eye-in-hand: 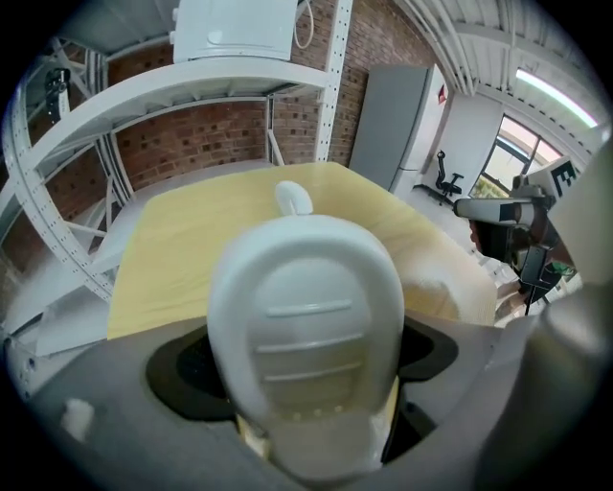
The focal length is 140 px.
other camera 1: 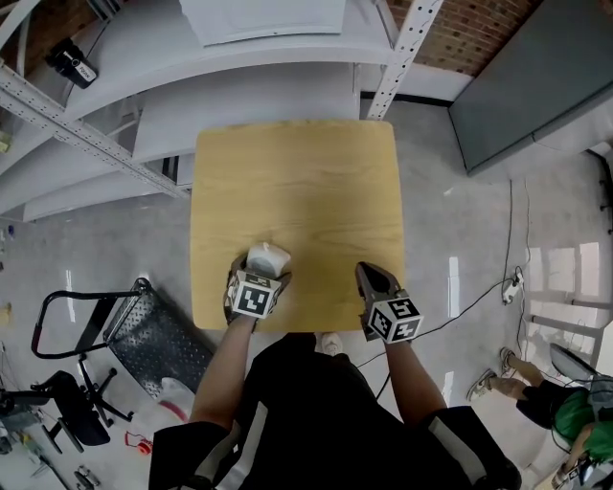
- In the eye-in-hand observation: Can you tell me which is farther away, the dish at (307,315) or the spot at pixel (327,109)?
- The spot at pixel (327,109)
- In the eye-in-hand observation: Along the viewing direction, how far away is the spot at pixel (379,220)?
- 26.8 cm
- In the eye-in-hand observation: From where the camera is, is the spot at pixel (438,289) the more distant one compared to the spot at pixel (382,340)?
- Yes
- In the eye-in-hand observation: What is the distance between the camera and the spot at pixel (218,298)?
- 6.3 cm
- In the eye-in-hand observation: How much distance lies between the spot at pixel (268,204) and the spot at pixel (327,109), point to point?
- 37.8 cm
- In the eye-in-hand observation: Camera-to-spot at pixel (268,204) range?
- 26.7 cm
